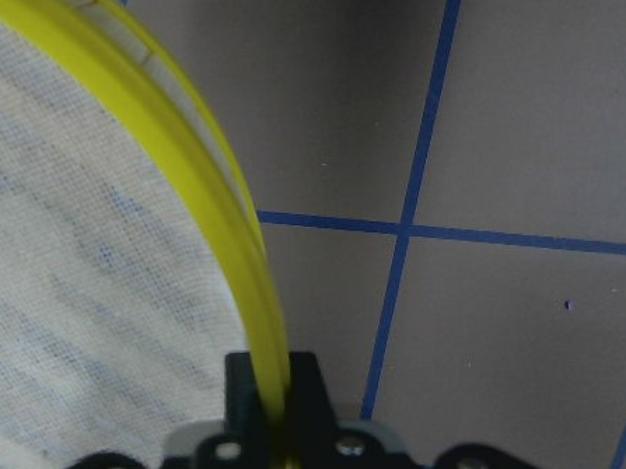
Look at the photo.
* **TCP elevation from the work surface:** 34.4 cm
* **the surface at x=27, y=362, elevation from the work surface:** 33.0 cm
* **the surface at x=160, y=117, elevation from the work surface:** 36.8 cm
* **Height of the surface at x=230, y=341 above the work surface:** 34.3 cm
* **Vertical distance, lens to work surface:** 47.8 cm
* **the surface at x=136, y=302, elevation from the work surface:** 33.6 cm
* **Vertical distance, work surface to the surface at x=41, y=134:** 33.4 cm
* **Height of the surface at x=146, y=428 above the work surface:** 33.6 cm
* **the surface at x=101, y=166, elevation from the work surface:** 33.7 cm
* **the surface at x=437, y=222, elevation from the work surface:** 0.0 cm
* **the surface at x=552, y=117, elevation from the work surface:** 0.0 cm
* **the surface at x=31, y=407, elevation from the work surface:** 33.1 cm
